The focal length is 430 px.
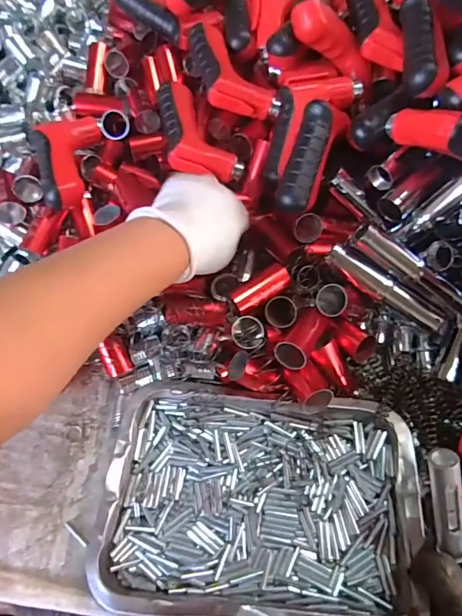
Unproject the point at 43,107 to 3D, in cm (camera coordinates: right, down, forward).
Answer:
(-23.7, -25.4, 55.1)

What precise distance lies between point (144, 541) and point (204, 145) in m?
0.394

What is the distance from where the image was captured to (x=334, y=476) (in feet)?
1.256

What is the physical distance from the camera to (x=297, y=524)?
0.363 metres

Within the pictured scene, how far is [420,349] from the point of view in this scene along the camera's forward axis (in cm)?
42.9

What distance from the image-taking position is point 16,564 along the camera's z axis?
1.194 feet

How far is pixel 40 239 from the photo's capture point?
0.469 m

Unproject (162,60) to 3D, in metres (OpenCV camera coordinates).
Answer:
(-0.087, -0.313, 0.549)

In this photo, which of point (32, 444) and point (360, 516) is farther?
point (32, 444)

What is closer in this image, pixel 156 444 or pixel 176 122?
pixel 156 444

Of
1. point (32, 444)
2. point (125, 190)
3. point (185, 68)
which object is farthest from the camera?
point (185, 68)

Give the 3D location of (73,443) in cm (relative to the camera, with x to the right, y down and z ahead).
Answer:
(-15.2, 13.1, 42.0)

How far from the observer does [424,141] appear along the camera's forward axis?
1.288 ft

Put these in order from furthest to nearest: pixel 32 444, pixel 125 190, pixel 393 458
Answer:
pixel 125 190
pixel 32 444
pixel 393 458

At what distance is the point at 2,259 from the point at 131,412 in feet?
0.806

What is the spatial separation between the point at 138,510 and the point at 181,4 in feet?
1.787

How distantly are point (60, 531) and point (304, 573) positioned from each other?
0.209 metres

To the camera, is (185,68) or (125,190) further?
(185,68)

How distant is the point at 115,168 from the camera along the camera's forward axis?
1.700ft

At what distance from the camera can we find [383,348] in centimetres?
44.5

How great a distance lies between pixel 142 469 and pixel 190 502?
0.052m

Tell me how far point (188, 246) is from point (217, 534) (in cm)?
23.8

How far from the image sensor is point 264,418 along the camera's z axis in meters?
0.408
